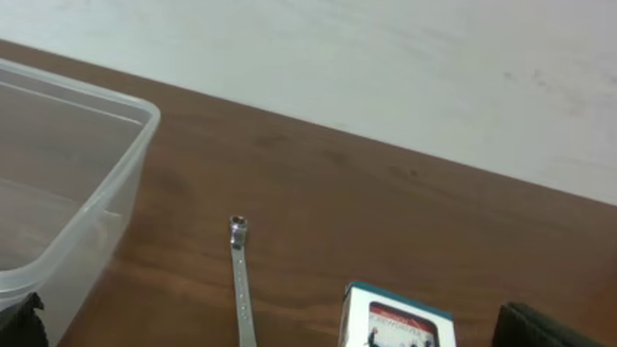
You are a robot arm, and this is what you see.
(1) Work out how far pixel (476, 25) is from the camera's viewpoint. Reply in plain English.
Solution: 54.2 centimeters.
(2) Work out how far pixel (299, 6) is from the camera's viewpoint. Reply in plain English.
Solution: 52.1 centimeters.
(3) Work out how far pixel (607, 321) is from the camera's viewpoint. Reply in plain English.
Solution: 44.5 centimeters.
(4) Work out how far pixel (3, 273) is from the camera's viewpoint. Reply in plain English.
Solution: 16.9 centimeters.
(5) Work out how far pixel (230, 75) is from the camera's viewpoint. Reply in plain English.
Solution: 56.3 centimeters.
